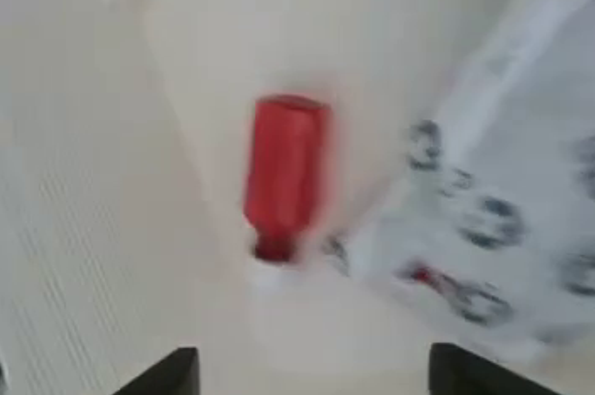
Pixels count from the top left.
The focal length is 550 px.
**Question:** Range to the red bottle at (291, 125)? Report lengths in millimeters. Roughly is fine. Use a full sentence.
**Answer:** Relative to the camera, the red bottle at (291, 125) sits at a depth of 290 mm.

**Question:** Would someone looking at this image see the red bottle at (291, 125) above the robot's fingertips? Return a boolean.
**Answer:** True.

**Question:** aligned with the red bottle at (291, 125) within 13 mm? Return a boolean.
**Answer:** false

